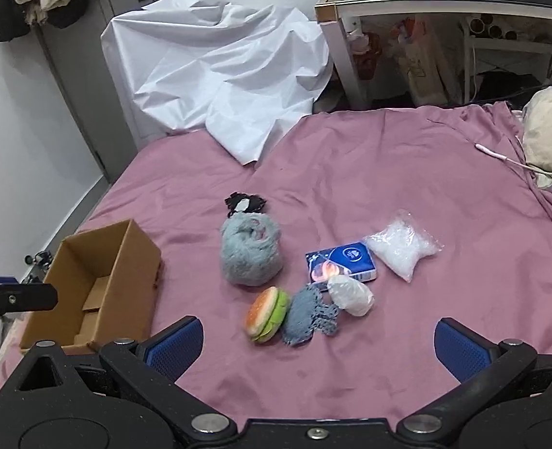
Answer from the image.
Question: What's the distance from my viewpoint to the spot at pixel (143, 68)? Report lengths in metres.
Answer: Its depth is about 0.860 m.

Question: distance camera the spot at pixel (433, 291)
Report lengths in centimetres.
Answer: Around 36.2 cm.

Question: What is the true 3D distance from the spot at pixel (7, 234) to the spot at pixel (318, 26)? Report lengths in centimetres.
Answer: It comes to 147.2 cm.

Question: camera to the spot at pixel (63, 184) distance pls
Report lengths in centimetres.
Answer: I'd estimate 158.0 cm.

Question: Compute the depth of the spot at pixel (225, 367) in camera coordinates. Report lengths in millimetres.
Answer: It's 363 mm away.

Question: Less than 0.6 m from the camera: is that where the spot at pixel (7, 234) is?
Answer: no

